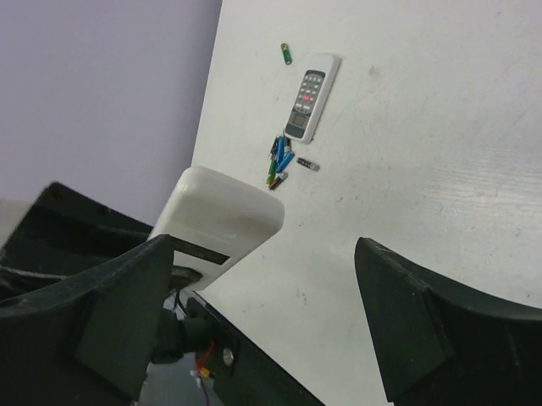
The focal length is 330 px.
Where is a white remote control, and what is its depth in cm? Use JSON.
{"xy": [318, 78], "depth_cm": 49.0}
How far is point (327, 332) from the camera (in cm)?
44.2
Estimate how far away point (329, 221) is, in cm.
46.2
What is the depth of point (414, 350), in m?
0.09
